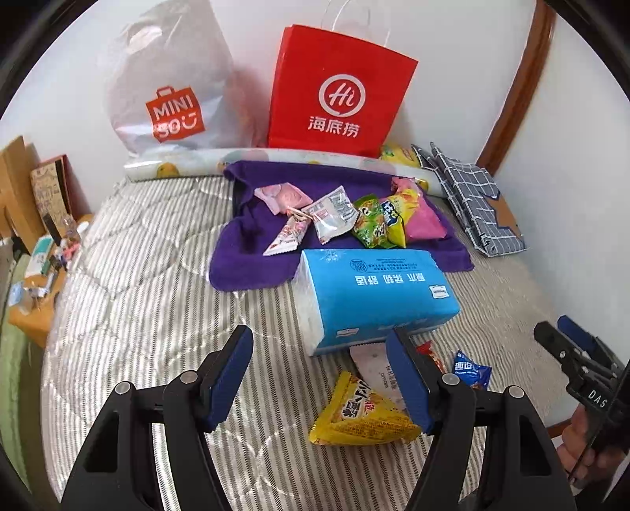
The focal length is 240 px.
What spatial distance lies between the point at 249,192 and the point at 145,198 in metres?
0.178

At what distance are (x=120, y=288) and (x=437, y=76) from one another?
759 millimetres

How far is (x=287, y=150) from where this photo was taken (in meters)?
0.370

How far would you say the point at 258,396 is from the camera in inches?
7.04

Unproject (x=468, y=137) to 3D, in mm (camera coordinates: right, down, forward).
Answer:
(466, -408, 572)

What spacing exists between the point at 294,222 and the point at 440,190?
1.280ft

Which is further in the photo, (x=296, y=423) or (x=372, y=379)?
(x=372, y=379)

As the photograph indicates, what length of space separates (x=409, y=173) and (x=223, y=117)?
0.370 m

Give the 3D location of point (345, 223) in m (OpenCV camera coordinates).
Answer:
(0.032, -0.057, 0.305)

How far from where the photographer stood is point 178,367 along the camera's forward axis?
175 millimetres

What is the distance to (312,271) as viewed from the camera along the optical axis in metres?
0.206

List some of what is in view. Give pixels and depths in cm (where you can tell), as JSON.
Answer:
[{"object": "striped bedcover", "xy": [158, 275], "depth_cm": 22.6}, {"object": "blue tissue pack", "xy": [374, 291], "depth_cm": 20.4}, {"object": "purple towel", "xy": [252, 252]}]

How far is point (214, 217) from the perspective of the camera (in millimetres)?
302

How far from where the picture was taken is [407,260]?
241 mm

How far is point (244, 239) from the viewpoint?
0.253 metres

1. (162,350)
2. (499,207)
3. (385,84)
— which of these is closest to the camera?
(162,350)

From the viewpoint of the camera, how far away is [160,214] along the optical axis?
284mm

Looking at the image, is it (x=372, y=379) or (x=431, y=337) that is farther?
(x=431, y=337)
